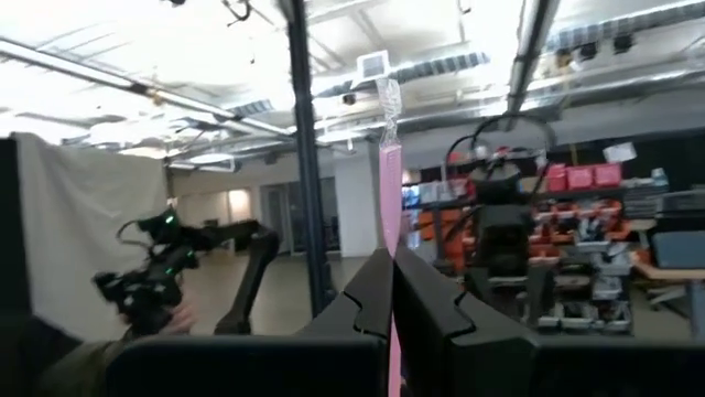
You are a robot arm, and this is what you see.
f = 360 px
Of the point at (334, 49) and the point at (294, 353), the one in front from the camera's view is the point at (294, 353).
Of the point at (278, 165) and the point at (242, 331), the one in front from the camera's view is the point at (242, 331).
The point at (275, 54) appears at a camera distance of 317 cm.
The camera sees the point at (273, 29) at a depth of 285 cm.
